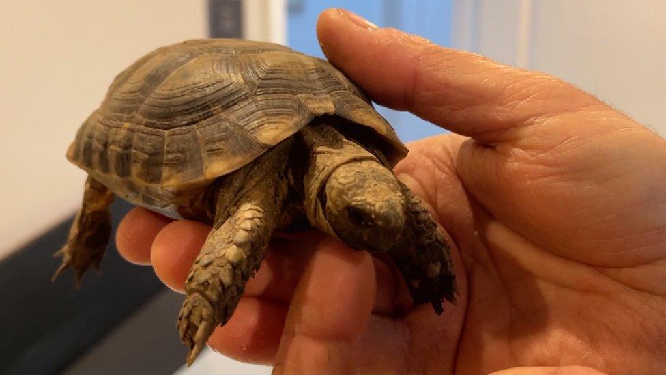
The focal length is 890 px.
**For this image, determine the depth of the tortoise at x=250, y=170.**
I'd estimate 24.8 cm.

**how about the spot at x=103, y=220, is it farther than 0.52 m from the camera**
Nope.

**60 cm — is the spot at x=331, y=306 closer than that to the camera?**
Yep.

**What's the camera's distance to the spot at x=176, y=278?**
26.8 cm.

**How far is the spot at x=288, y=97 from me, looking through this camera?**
Around 24.9 cm.

